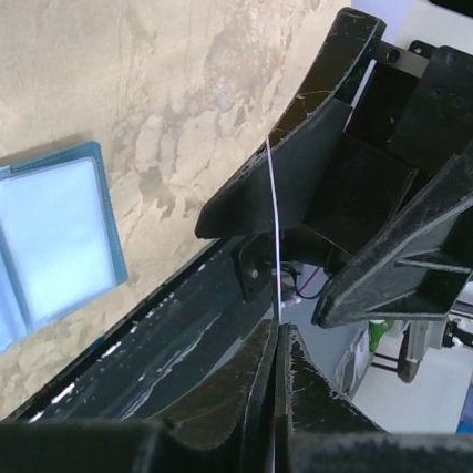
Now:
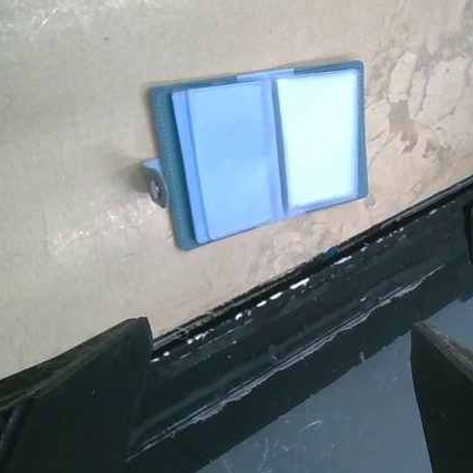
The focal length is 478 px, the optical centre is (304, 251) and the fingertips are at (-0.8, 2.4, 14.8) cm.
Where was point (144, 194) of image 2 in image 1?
out of view
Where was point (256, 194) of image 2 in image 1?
out of view
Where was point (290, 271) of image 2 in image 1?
[48, 384]
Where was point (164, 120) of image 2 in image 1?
out of view
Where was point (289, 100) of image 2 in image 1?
[8, 204]
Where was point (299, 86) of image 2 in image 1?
[20, 187]
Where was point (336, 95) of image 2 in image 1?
[71, 187]
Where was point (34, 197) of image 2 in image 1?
out of view
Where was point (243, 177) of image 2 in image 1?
out of view
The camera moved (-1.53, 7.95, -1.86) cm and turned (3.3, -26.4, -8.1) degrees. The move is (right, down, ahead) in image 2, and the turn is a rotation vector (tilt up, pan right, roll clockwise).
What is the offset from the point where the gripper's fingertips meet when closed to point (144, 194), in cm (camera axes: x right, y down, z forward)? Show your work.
Match in image 1: out of view, so can't triangulate
Depth by eye ~ 29.2 cm
Right of the camera = (x - centre x) * depth / focal length = (144 - 304) * 29.2 / 478 = -9.8 cm
Down from the camera = (y - centre y) * depth / focal length = (194 - 251) * 29.2 / 478 = -3.5 cm
From the fingertips = (right, down, depth) - fingertips = (-9.8, -3.5, 29.2) - (-0.8, 2.4, 14.8) = (-9.0, -5.9, 14.4) cm
Between the fingers? no
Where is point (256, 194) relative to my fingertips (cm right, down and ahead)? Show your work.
Match in image 1: out of view, so can't triangulate
Depth by eye ~ 32.8 cm
Right of the camera = (x - centre x) * depth / focal length = (256 - 304) * 32.8 / 478 = -3.3 cm
Down from the camera = (y - centre y) * depth / focal length = (194 - 251) * 32.8 / 478 = -3.9 cm
From the fingertips = (right, down, depth) - fingertips = (-3.3, -3.9, 32.8) - (-0.8, 2.4, 14.8) = (-2.5, -6.3, 18.0) cm
Between the fingers? no
